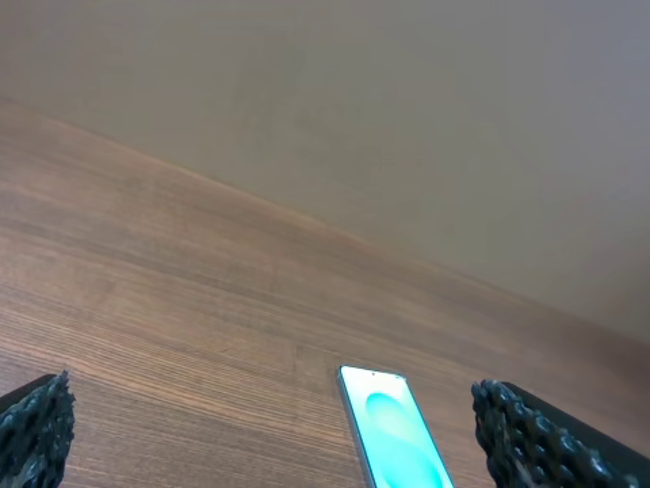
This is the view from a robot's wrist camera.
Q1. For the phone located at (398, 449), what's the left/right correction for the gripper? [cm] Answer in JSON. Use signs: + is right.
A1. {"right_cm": 8.7}

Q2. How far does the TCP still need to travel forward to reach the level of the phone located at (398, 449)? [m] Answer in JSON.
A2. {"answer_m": 0.157}

